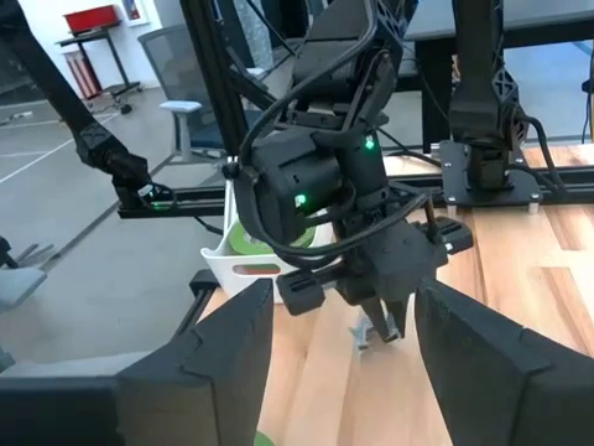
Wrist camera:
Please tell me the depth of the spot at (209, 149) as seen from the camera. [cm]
231.2
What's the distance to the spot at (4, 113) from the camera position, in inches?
186.2
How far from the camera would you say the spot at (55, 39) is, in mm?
4503
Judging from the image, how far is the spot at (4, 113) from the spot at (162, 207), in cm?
522.6
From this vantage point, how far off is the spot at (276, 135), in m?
0.295
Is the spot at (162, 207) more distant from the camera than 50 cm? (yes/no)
yes
